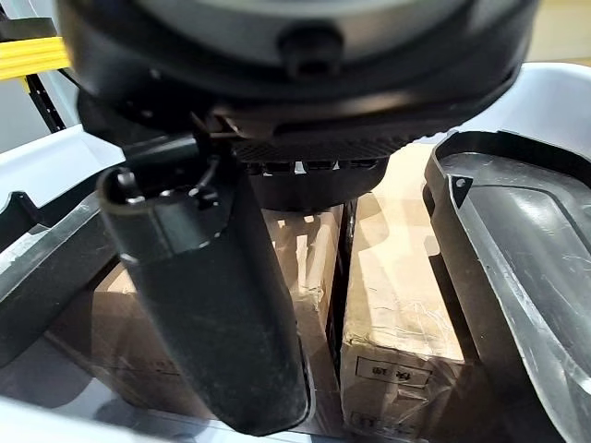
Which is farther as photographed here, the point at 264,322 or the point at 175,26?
the point at 264,322

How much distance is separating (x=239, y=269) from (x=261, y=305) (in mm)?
13

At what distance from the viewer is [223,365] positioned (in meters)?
0.070

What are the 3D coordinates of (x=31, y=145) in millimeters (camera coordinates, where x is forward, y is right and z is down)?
(275, -263, -84)

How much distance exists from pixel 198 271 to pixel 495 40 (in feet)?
0.229

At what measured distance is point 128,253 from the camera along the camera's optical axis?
54 mm

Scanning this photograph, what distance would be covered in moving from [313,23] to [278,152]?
0.034 metres

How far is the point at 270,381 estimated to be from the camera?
3.02 inches

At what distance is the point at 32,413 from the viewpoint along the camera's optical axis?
3.25 inches

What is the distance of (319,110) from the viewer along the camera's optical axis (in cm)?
5.6

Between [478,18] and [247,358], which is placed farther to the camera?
[247,358]

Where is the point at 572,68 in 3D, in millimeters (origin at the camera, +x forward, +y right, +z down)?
(209, 214, -124)

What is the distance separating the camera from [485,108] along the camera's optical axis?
2.38 inches

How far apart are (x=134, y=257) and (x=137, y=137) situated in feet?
0.080

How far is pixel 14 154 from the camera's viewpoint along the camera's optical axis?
0.258 meters

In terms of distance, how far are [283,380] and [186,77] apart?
0.078 meters

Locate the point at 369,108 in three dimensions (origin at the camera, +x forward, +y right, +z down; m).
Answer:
(0.057, 0.015, -0.025)

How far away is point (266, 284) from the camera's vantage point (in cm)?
6.8

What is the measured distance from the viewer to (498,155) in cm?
21.6
